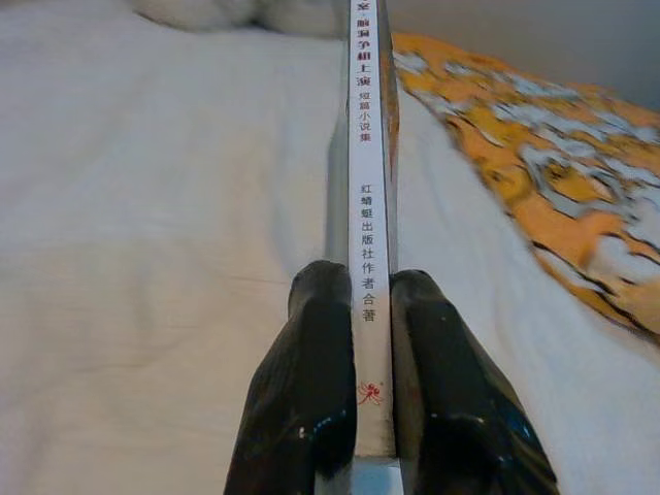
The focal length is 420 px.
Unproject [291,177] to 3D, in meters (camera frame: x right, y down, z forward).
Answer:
(-0.045, -0.077, 0.445)

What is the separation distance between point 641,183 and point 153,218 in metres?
0.670

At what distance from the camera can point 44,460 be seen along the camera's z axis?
0.634 feet

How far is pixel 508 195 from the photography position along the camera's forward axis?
498mm

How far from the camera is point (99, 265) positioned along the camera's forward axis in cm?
29.2

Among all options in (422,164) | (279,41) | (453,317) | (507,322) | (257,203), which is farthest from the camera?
(279,41)

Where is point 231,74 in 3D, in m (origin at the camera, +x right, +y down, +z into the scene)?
(-0.165, -0.284, 0.673)

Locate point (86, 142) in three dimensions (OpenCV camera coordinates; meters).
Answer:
(-0.248, -0.108, 0.418)

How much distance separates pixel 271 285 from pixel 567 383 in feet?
0.729

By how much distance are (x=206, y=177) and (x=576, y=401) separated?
1.181 ft

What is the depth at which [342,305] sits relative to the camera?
7.4cm

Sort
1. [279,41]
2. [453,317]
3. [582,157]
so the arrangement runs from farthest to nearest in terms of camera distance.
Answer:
[279,41] > [582,157] > [453,317]

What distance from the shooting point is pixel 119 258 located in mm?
301

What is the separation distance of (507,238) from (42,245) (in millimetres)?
409

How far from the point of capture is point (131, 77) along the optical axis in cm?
57.4

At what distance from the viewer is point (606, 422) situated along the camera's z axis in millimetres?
275

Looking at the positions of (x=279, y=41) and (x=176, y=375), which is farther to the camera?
(x=279, y=41)

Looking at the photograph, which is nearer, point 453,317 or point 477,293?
point 453,317

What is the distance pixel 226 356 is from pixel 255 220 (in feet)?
0.488

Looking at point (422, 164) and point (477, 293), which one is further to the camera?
point (422, 164)

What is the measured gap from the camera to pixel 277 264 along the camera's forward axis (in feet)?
1.098

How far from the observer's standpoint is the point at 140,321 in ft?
0.863

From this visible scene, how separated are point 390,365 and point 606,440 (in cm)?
26.2
